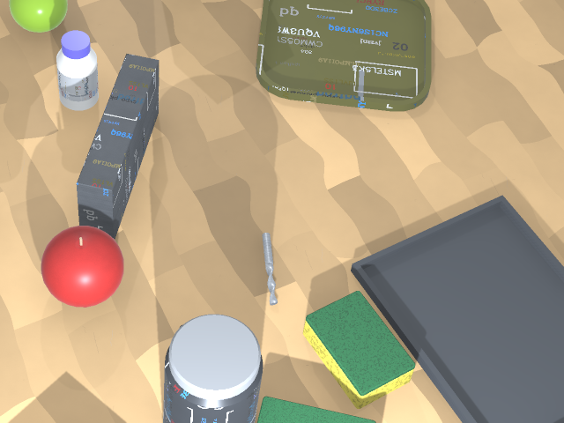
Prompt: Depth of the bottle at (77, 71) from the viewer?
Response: 129 centimeters

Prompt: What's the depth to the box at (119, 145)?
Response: 120 centimeters

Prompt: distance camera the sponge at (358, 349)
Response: 115 centimeters

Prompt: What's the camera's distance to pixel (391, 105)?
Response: 137 centimeters

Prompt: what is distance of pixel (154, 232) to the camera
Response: 125 centimeters

